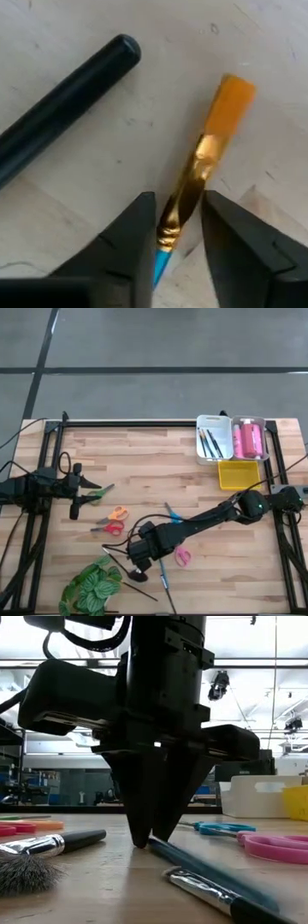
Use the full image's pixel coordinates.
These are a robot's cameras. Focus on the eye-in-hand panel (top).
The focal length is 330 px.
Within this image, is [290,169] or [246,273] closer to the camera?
[246,273]

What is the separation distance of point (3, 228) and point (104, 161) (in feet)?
0.158

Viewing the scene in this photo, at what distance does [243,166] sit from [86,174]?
0.187 ft

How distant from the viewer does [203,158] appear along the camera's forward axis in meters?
0.106

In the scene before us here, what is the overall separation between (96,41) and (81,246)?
7.6cm

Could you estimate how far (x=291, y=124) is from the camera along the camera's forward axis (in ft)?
0.385

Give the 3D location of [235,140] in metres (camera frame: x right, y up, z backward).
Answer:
(0.029, 0.005, -0.119)

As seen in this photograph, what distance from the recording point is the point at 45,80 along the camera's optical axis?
0.368ft

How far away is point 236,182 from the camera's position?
0.405ft

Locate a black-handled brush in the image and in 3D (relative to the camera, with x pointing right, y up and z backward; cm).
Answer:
[11, 160], at (-4.4, -0.2, -10.3)

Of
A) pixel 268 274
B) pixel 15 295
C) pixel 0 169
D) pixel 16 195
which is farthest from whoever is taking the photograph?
pixel 16 195

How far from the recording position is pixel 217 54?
110mm

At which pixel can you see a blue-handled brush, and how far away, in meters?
(196, 171), 0.107 meters

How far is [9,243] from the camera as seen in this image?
5.12 inches

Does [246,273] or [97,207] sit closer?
[246,273]

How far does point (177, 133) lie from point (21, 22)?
0.062 meters

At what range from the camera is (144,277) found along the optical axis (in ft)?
0.250

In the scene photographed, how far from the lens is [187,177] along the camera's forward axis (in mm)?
108

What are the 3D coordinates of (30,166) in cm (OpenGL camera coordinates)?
(-4.4, -0.5, -12.0)
